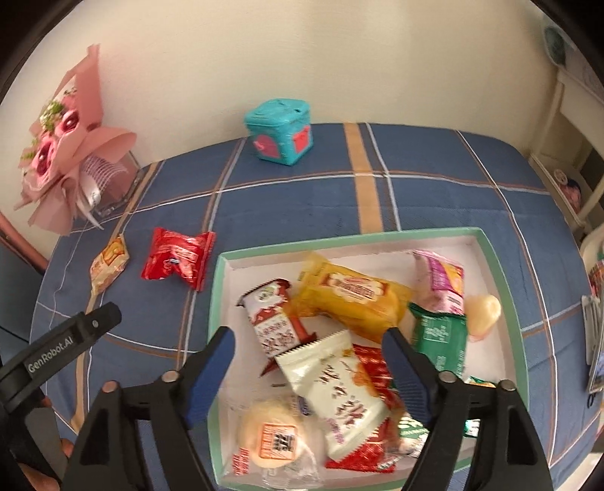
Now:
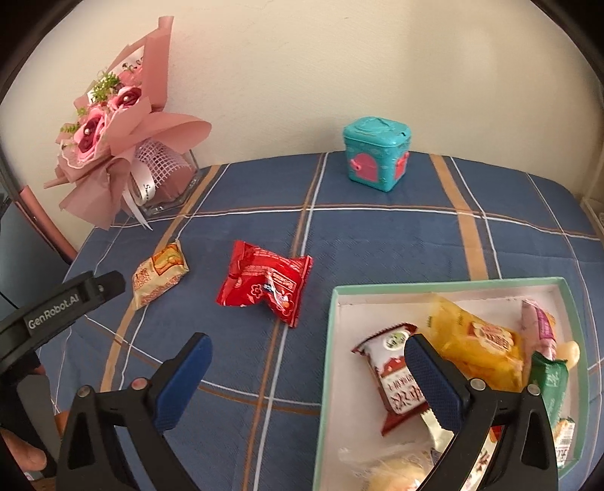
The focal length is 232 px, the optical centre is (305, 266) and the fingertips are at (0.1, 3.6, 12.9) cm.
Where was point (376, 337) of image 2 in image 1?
[252, 292]
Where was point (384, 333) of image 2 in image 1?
[259, 288]
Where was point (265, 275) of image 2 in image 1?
[170, 251]
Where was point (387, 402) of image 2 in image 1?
[261, 347]
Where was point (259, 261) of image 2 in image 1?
[167, 241]
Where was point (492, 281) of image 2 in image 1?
[380, 234]
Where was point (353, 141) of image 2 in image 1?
[251, 126]
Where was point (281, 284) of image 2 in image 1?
[184, 257]
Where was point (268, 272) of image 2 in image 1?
[172, 248]
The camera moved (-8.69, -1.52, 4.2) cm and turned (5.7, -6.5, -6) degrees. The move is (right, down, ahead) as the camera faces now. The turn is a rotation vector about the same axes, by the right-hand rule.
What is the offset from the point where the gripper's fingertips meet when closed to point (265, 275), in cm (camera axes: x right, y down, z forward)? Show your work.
In image 1: (170, 251)
Lens distortion: too large to triangulate
Estimated depth ≈ 20.2 cm
Right of the camera = (x − centre x) × depth ÷ focal length = (265 − 305) × 20.2 ÷ 232 = -3.5 cm
Down from the camera = (y − centre y) × depth ÷ focal length = (275 − 266) × 20.2 ÷ 232 = 0.8 cm
Offset = (right, down, depth) − fingertips = (-3.5, 0.8, 20.2) − (0.1, 3.6, 12.9) = (-3.6, -2.8, 7.3) cm
If I closed now, would that point be between the fingertips? no
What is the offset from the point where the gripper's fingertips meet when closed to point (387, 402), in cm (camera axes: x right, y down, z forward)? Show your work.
In image 1: (261, 347)
Lens distortion: too large to triangulate
Estimated depth ≈ 14.6 cm
Right of the camera ≈ 6.2 cm
Down from the camera ≈ 10.3 cm
Offset = (right, down, depth) − fingertips = (6.2, 10.3, 14.6) − (0.1, 3.6, 12.9) = (6.1, 6.7, 1.7) cm
If I closed now, would that point be between the fingertips? no
